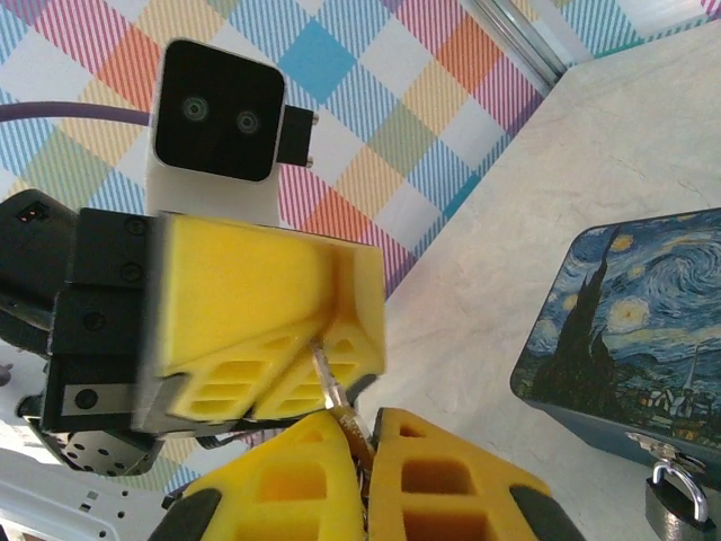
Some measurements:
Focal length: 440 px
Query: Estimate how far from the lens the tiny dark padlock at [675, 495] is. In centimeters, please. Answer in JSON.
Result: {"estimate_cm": 21.2}
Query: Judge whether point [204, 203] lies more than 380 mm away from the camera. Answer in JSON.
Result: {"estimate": false}
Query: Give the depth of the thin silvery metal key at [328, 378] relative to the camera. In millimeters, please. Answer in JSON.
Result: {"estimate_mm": 88}
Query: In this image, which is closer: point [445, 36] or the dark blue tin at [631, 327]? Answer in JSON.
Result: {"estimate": "dark blue tin at [631, 327]"}
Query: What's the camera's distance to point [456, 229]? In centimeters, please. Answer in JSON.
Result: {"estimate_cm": 63.7}
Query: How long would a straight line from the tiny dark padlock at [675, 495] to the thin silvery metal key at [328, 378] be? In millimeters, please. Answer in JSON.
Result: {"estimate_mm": 220}
